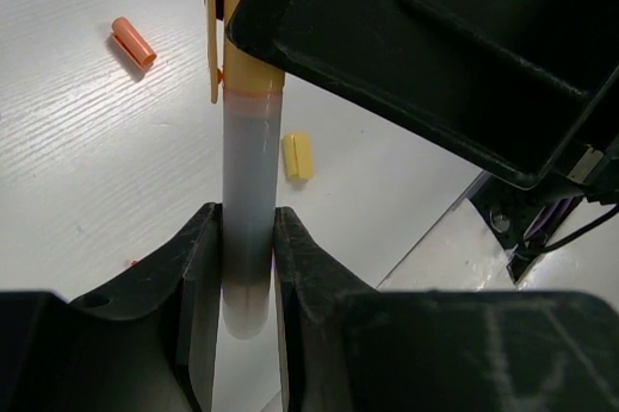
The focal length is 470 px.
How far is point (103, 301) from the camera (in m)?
0.075
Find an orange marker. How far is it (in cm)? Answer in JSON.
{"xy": [127, 36], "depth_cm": 36.7}
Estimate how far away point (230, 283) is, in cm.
10.8
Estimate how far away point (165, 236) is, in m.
0.354
